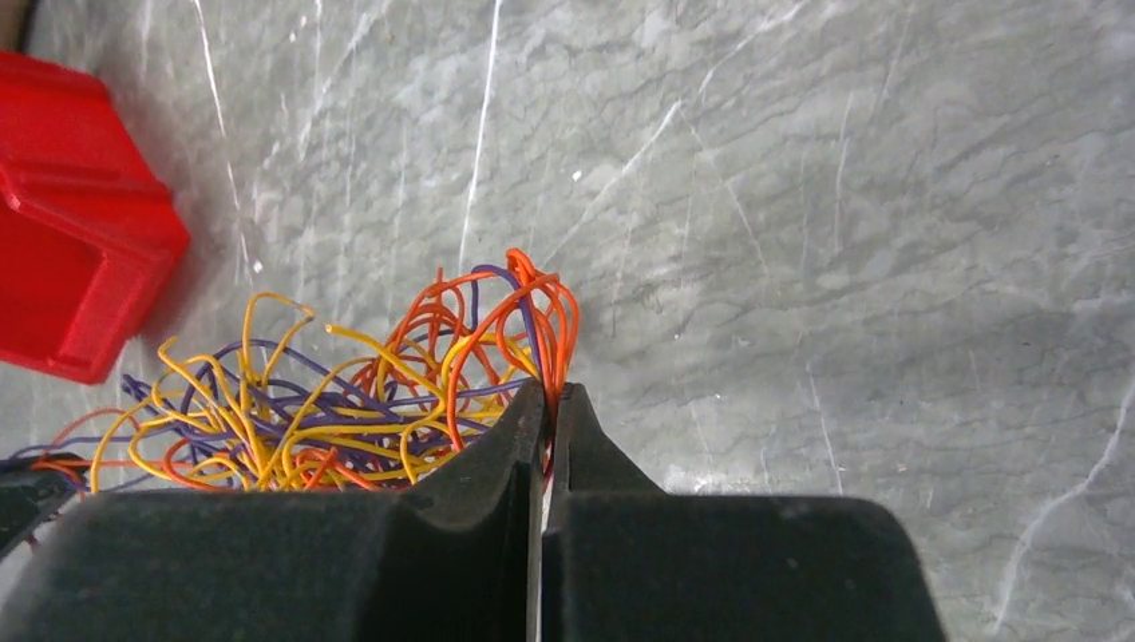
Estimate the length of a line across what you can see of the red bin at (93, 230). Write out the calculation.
Actual size ~ 19.0 cm
Edge pixels: (94, 78), (94, 381)
Size in the image = 381 - 78 = 303 px
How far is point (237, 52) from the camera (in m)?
0.311
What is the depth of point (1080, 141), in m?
0.157
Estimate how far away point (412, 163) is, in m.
0.263
